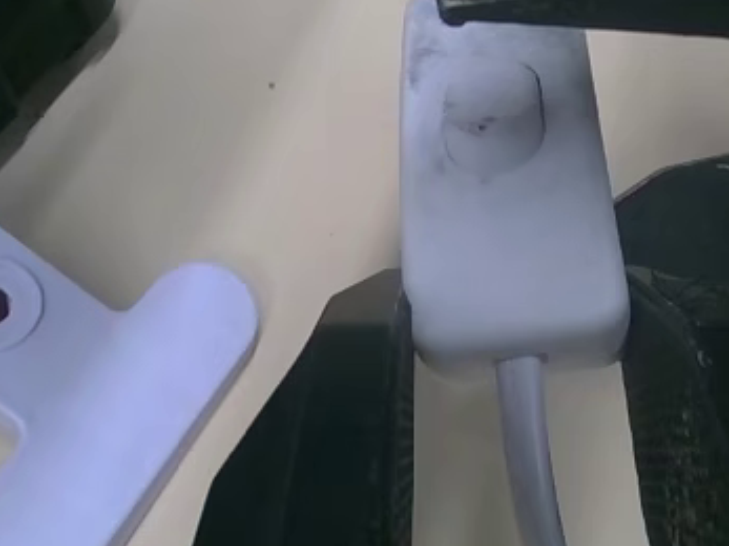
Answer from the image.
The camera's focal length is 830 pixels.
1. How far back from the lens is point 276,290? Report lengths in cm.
21.2 cm
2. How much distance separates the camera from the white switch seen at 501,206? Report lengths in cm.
9.0 cm
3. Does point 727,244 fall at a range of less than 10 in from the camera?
yes
